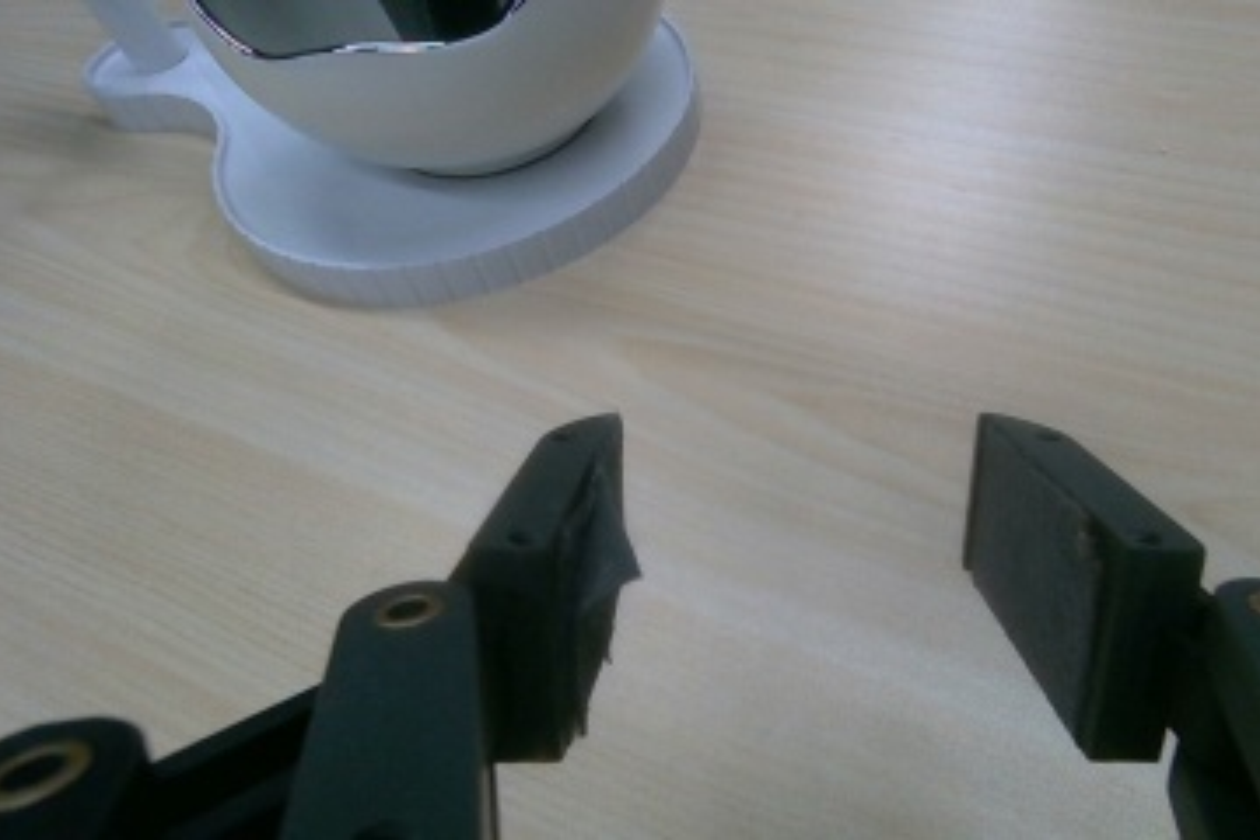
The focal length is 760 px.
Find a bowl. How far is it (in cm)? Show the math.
Position in the image: (442, 85)
Opposite edges: (239, 87), (621, 87)
Apparent size = 621 - 239 = 382 px
Real size ≈ 9.8 cm
Depth = focal length · real size / apparent size = 760 · 9.8 / 382 = 19.5 cm
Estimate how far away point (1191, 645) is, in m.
0.07
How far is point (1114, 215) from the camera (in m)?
0.21
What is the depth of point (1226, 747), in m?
0.06
